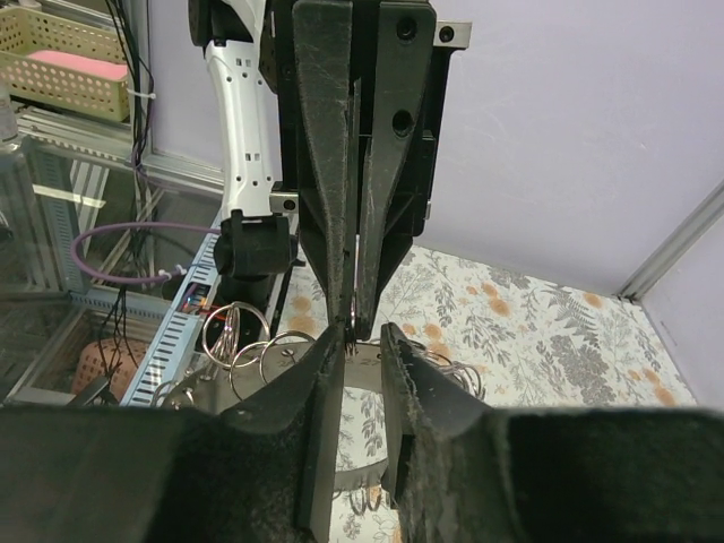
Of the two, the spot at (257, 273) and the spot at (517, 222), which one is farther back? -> The spot at (517, 222)
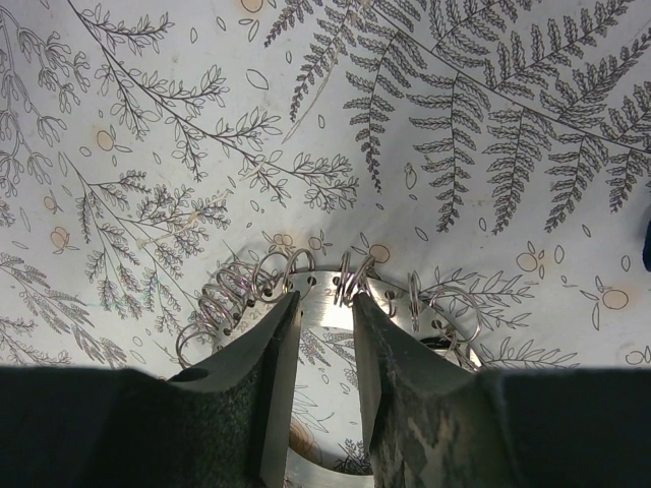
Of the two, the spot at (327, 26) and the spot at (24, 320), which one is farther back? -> The spot at (24, 320)
